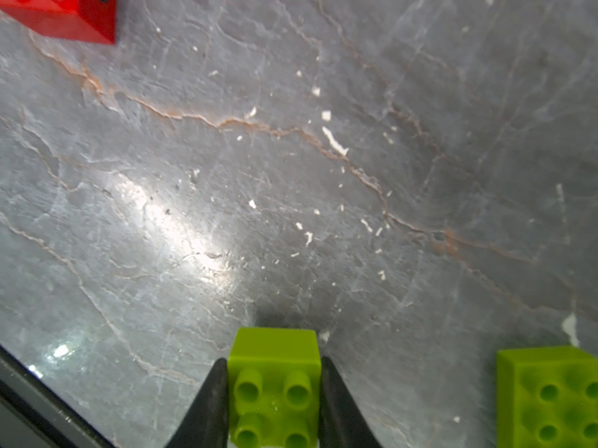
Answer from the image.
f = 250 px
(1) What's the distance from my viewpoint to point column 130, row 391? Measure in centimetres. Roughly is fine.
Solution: Around 11 cm.
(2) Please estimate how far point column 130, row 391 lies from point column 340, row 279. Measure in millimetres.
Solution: Around 113 mm.
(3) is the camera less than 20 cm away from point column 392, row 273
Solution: Yep.
